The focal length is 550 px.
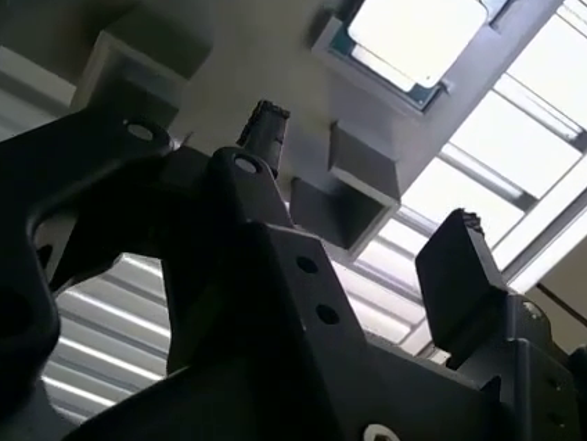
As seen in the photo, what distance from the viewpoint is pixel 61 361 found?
347 millimetres

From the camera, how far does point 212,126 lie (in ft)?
0.81

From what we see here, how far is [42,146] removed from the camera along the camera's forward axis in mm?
89

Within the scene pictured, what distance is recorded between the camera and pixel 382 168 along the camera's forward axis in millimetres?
232

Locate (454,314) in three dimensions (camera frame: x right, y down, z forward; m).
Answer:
(0.038, 0.022, 0.127)

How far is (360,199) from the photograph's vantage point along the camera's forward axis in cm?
24.4

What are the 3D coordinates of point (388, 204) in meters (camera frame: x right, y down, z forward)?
(0.038, -0.006, 0.217)

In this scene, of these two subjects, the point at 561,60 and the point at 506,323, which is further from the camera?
the point at 561,60

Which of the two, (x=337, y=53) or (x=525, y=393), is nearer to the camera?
(x=525, y=393)

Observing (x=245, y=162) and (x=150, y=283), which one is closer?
(x=245, y=162)

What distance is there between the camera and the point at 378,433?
0.208ft

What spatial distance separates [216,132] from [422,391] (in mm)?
186

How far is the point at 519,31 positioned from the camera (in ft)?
0.69

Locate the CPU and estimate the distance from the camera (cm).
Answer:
[418,15], 19.8 cm

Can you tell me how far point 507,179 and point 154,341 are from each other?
0.22 meters

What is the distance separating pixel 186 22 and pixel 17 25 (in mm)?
69

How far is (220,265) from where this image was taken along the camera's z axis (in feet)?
0.30

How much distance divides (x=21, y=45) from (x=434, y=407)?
0.23 meters
